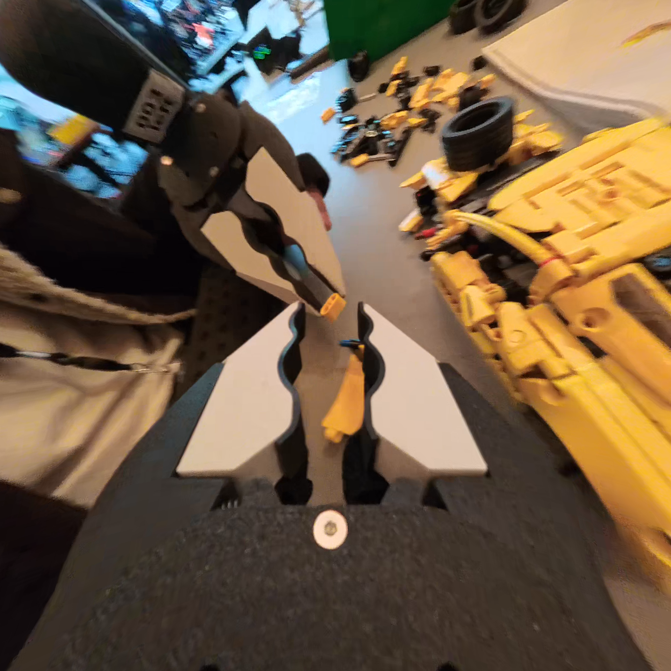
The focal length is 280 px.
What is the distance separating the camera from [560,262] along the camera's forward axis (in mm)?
107

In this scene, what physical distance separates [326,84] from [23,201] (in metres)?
0.470

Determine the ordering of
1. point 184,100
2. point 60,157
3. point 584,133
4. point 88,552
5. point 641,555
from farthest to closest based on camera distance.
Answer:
1. point 60,157
2. point 584,133
3. point 184,100
4. point 641,555
5. point 88,552

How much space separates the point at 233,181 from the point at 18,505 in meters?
0.254

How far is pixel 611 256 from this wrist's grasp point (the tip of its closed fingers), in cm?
11.3

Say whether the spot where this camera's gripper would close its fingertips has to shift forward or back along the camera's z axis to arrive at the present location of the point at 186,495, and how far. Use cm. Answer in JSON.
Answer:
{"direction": "back", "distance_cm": 9.4}

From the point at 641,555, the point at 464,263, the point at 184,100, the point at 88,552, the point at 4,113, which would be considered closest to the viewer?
the point at 88,552

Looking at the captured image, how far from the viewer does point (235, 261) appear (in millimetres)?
180

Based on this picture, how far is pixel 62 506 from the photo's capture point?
0.666 ft

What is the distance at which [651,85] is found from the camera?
0.606 feet

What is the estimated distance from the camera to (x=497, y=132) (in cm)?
16.5

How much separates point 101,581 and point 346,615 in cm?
4.1

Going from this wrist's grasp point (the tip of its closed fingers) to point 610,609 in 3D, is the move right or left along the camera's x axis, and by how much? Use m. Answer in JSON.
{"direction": "right", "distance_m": 0.044}

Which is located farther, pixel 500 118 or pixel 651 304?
pixel 500 118

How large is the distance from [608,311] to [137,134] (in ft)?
0.838

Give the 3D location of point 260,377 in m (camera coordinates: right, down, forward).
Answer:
(-0.023, 0.013, 0.088)

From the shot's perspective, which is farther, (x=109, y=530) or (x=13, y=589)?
(x=13, y=589)

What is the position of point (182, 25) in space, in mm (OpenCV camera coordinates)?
(-1895, -3853, 3497)

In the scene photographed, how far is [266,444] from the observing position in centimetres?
6.8

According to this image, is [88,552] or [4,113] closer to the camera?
[88,552]

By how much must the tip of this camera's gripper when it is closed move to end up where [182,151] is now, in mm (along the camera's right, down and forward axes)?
(-100, -106, 34)

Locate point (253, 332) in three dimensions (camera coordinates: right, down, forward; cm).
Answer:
(-7.1, -0.3, 24.1)

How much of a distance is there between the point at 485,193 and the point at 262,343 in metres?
0.162

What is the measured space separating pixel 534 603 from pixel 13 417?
1.088 ft

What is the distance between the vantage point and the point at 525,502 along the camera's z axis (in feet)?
0.188

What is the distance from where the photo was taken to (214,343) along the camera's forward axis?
10.04 inches

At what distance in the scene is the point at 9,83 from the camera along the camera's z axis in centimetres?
310.0
